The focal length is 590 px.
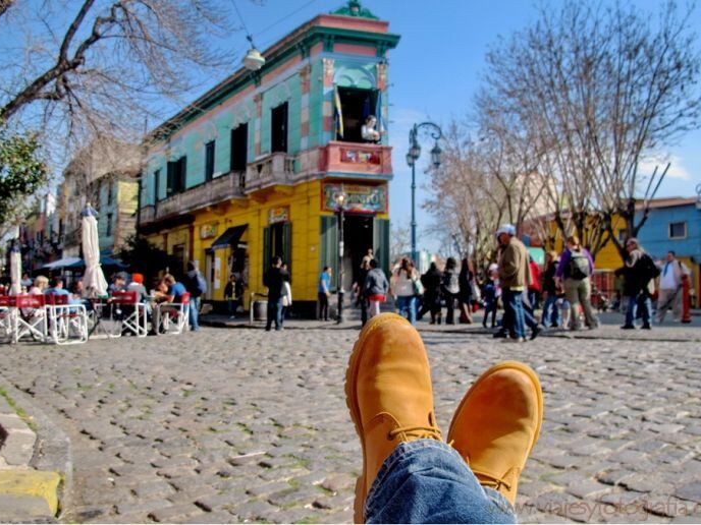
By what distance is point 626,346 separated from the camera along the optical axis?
28.4 feet

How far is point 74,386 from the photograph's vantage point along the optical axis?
6009mm

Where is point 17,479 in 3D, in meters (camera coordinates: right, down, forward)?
(-1.61, 1.05, 2.83)

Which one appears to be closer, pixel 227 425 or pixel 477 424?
pixel 477 424

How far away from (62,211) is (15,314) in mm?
13852

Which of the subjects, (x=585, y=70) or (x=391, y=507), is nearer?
(x=391, y=507)

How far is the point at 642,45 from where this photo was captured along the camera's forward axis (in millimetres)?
17388

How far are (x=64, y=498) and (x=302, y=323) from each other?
14.2 m

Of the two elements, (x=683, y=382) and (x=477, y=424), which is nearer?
(x=477, y=424)

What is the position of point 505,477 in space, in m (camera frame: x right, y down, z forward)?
(0.54, 0.74, 2.03)

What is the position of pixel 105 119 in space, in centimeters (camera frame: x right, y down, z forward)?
(-445, -260, 1060)

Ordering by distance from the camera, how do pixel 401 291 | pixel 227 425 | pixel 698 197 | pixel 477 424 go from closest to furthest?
pixel 477 424
pixel 227 425
pixel 401 291
pixel 698 197

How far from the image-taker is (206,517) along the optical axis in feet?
8.64

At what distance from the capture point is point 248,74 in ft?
74.9

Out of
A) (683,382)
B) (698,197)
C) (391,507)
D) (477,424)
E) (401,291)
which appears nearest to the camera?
(391,507)

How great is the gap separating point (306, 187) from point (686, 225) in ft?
88.8

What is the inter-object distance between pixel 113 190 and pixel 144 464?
36.5 meters

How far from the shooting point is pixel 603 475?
122 inches

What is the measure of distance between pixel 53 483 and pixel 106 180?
1808 cm

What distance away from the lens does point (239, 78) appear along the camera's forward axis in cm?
2349

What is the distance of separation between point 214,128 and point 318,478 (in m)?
24.3

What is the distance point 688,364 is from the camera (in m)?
6.70

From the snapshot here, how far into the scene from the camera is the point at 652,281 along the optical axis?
449 inches
